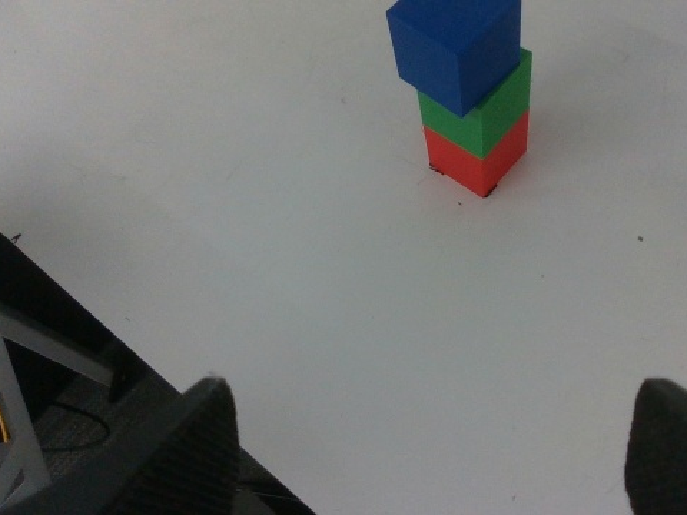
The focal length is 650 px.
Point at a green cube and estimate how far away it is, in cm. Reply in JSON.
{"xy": [474, 130], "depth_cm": 39.3}
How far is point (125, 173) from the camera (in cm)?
51.7
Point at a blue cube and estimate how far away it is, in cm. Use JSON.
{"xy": [455, 36], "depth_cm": 32.9}
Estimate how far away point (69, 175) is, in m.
0.525
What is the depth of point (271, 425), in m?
0.414
